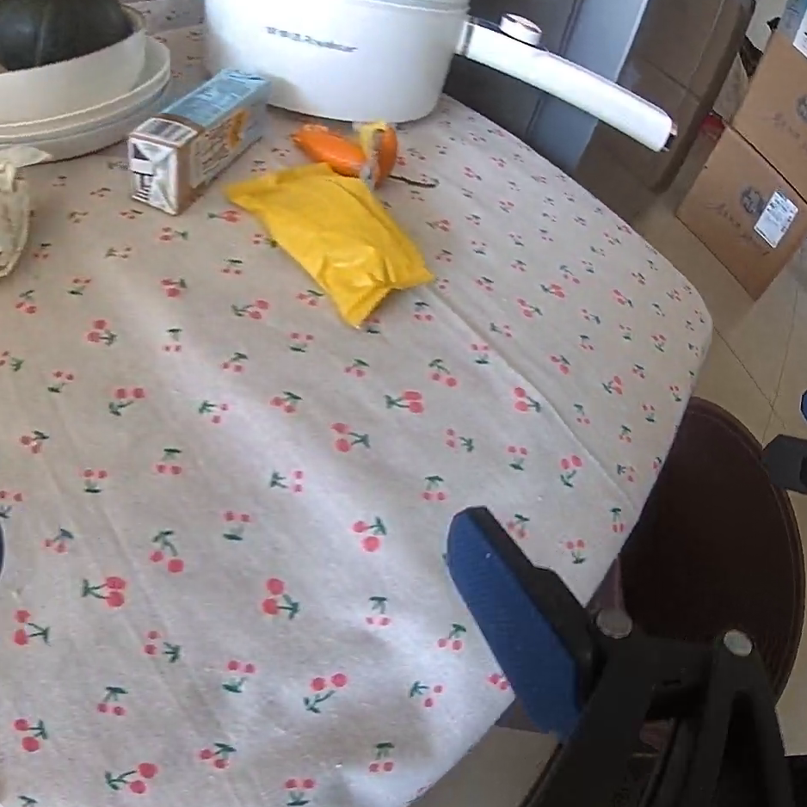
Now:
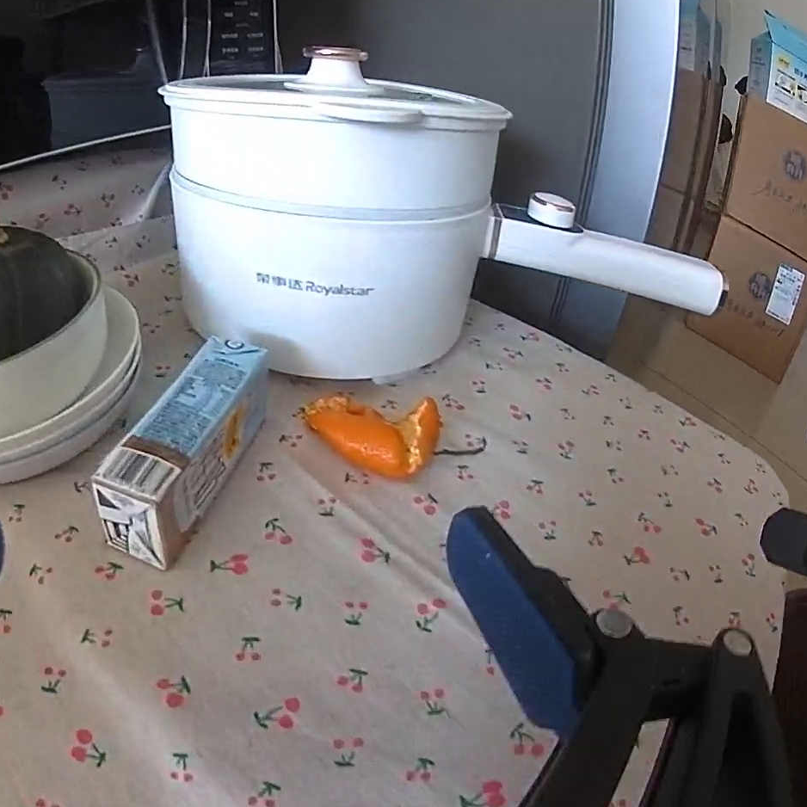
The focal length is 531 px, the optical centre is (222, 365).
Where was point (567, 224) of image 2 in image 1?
[533, 42]
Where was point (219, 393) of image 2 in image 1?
[229, 97]
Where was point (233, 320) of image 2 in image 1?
[244, 60]
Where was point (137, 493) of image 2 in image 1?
[163, 141]
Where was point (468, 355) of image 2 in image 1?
[437, 128]
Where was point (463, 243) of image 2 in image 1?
[436, 32]
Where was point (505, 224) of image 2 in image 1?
[477, 30]
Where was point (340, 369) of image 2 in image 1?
[326, 108]
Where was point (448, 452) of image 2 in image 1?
[405, 179]
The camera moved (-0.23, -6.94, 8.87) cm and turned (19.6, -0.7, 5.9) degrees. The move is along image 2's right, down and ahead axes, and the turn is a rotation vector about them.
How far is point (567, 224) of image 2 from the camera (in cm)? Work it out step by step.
In image 1: (533, 42)
Lens distortion: too large to triangulate
Depth by eye ≈ 29.1 cm
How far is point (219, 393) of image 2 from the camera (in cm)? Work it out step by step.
In image 1: (229, 97)
Lens distortion: too large to triangulate
Depth by eye ≈ 25.0 cm
